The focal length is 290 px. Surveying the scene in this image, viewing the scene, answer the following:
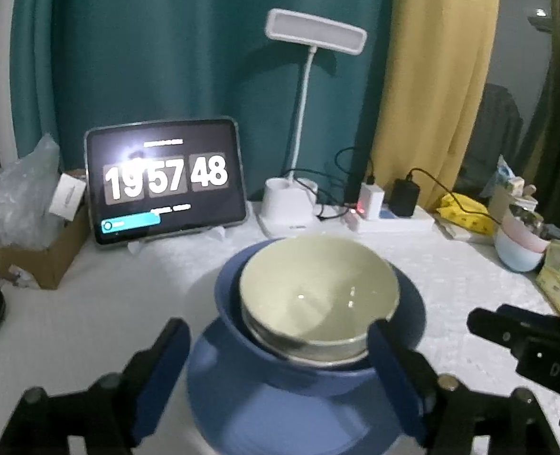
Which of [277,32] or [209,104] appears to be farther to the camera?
[209,104]

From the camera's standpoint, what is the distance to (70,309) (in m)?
0.277

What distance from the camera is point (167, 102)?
0.445 meters

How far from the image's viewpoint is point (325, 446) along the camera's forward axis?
18.5 cm

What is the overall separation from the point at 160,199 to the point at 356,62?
415mm

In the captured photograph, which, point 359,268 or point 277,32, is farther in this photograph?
point 277,32

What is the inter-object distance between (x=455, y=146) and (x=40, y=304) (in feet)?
2.518

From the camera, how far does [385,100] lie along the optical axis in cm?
47.2

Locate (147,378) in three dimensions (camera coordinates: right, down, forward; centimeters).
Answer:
(-3.8, 4.3, 7.0)

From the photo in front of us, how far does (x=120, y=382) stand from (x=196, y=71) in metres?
0.495

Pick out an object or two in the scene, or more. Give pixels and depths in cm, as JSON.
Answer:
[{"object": "larger bowl", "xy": [231, 318], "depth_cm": 19.2}, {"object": "plate", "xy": [297, 431], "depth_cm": 19.6}, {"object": "small bowl", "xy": [319, 294], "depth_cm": 25.5}, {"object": "desk lamp", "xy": [290, 213], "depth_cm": 49.2}, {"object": "tablet", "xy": [164, 187], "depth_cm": 41.5}, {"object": "cardboard box", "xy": [43, 255], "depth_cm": 26.8}]

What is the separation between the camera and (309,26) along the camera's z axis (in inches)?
13.43

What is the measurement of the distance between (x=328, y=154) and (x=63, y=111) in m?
0.512

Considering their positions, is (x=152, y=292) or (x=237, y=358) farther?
(x=152, y=292)

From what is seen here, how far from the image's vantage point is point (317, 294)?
255mm

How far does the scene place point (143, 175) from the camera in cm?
39.9

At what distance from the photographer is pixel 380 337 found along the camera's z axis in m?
0.096

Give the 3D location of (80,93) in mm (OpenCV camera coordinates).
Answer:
(-344, -243, 383)
